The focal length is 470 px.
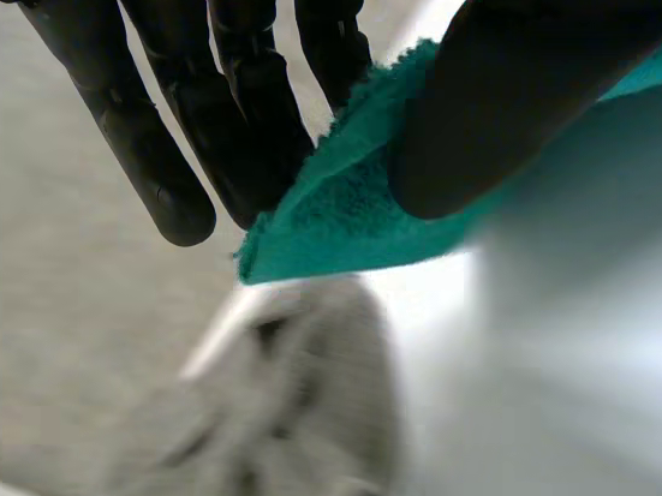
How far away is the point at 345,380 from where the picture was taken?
273 mm

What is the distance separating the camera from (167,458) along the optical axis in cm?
34.4

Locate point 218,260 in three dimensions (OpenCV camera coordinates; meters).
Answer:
(-0.145, 0.015, 0.598)

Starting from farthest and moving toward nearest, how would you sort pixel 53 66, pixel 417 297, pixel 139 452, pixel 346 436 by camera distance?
pixel 53 66 → pixel 139 452 → pixel 417 297 → pixel 346 436

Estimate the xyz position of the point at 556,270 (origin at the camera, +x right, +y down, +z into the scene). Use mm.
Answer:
(105, 11, 224)

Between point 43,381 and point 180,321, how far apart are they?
0.529 feet

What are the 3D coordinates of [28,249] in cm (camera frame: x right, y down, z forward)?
(-33.4, 0.1, 50.4)

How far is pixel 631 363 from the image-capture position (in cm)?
17.6

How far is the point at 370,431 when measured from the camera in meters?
0.238

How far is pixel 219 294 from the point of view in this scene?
599mm

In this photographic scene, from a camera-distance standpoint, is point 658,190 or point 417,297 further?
point 417,297

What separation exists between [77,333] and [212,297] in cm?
15.9

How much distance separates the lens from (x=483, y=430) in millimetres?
203

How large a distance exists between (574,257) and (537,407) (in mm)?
72

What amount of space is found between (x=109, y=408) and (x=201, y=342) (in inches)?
5.02

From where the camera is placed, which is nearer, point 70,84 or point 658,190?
point 658,190

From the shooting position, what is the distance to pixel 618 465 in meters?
0.160

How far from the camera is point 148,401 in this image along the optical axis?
451 millimetres

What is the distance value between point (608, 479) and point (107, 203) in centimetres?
53.2

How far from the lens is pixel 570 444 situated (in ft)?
0.571

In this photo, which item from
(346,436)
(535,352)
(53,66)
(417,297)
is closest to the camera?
(535,352)

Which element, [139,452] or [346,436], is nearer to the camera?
[346,436]

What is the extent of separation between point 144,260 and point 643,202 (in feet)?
1.648
